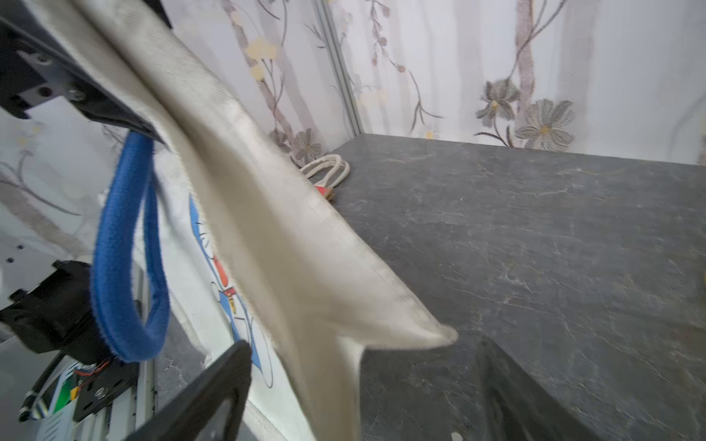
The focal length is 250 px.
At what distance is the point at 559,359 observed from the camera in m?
0.228

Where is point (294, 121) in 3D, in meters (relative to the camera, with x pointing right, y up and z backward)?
(-0.207, 0.280, -0.804)

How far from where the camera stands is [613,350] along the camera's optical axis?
22.2 cm

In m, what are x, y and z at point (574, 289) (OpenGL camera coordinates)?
(0.236, -0.076, -0.271)

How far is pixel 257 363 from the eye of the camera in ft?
0.533

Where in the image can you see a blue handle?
(114, 267)

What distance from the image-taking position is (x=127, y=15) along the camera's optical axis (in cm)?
10.8

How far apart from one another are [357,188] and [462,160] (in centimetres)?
23.9

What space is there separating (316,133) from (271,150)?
77.8 cm

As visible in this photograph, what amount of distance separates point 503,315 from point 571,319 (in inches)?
2.39

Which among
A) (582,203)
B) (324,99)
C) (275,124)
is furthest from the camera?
(324,99)

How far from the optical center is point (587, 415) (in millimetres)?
196

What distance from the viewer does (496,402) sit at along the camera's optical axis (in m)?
0.080

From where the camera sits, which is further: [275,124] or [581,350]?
[275,124]

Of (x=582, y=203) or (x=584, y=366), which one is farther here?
(x=582, y=203)

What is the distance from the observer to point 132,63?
0.113 m

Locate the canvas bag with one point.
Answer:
(267,229)

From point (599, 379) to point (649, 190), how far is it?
28.6 cm

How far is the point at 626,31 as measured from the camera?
36.0cm
